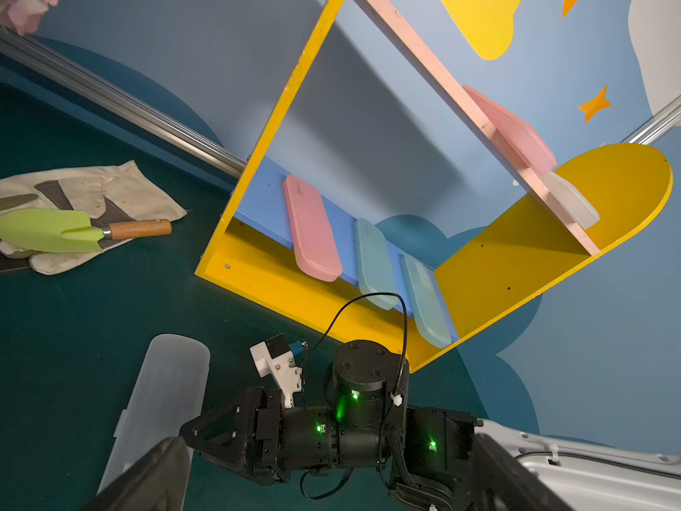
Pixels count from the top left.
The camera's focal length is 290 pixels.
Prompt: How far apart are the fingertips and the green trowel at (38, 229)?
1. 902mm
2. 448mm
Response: 2. 448mm

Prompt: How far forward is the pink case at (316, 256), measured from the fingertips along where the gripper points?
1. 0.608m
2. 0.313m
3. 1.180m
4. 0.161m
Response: 2. 0.313m

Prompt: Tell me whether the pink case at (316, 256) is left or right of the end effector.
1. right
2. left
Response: 2. left

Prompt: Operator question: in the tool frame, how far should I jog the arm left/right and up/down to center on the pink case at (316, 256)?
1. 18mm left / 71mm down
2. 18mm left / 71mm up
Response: 1. 18mm left / 71mm down

